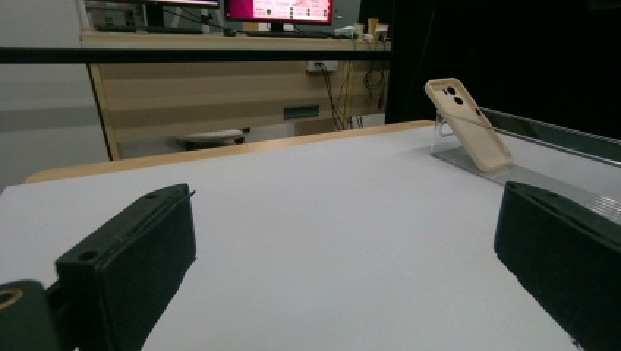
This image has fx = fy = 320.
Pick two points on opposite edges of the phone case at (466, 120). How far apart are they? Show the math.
Actual size ≈ 17.1 cm
Edges: (438, 79), (499, 168)
Size in pixels = √((499 − 438)² + (168 − 79)²) = 108 px
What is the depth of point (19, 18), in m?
1.013
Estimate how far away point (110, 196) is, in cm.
34.8
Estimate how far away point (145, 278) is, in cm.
6.7
